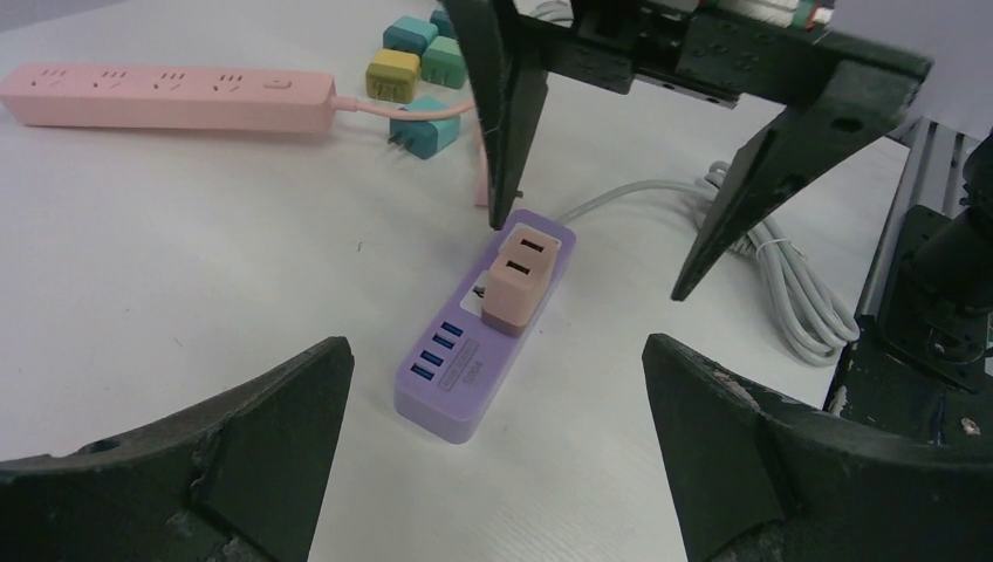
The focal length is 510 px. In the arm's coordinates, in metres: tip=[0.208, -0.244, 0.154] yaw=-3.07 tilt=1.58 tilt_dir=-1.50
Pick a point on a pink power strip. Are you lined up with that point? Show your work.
Pink power strip: at (53, 94)
Spot straight below the gripper: (467, 497)
Error right in the image: about -0.304 m
Error up in the image: about 0.249 m
Image right, in the arm's axes = (cos(yaw), sin(yaw)) = (cos(-3.07), sin(-3.07)) = (-0.997, -0.072)
Image up, in the arm's axes = (-sin(yaw), cos(yaw)) = (0.072, -0.997)
Move = error right * image right + error up * image up = -0.304 * (-0.997, -0.072) + 0.249 * (0.072, -0.997) = (0.321, -0.226) m
Goal = tip + move = (0.208, -0.244) + (0.321, -0.226) = (0.529, -0.470) m
Length of the move = sqrt(0.321^2 + (-0.226)^2) = 0.393 m
Lined up (within 0.02 m)? 0.393 >= 0.02, so no
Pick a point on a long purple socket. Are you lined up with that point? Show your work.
Long purple socket: at (453, 369)
Spot straight below the gripper: (467, 497)
Error right in the image: about -0.011 m
Error up in the image: about 0.056 m
Image right, in the arm's axes = (cos(yaw), sin(yaw)) = (cos(-3.07), sin(-3.07)) = (-0.997, -0.072)
Image up, in the arm's axes = (-sin(yaw), cos(yaw)) = (0.072, -0.997)
Move = error right * image right + error up * image up = -0.011 * (-0.997, -0.072) + 0.056 * (0.072, -0.997) = (0.015, -0.055) m
Goal = tip + move = (0.208, -0.244) + (0.015, -0.055) = (0.223, -0.299) m
Length of the move = sqrt(0.015^2 + (-0.055)^2) = 0.057 m
Lined up (within 0.02 m)? 0.057 >= 0.02, so no
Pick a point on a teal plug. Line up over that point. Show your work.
Teal plug: at (443, 63)
Spot straight below the gripper: (467, 497)
Error right in the image: about -0.039 m
Error up in the image: about 0.374 m
Image right, in the arm's axes = (cos(yaw), sin(yaw)) = (cos(-3.07), sin(-3.07)) = (-0.997, -0.072)
Image up, in the arm's axes = (-sin(yaw), cos(yaw)) = (0.072, -0.997)
Move = error right * image right + error up * image up = -0.039 * (-0.997, -0.072) + 0.374 * (0.072, -0.997) = (0.066, -0.370) m
Goal = tip + move = (0.208, -0.244) + (0.066, -0.370) = (0.274, -0.614) m
Length of the move = sqrt(0.066^2 + (-0.370)^2) = 0.376 m
Lined up before the move (within 0.02 m)? 0.376 >= 0.02, so no
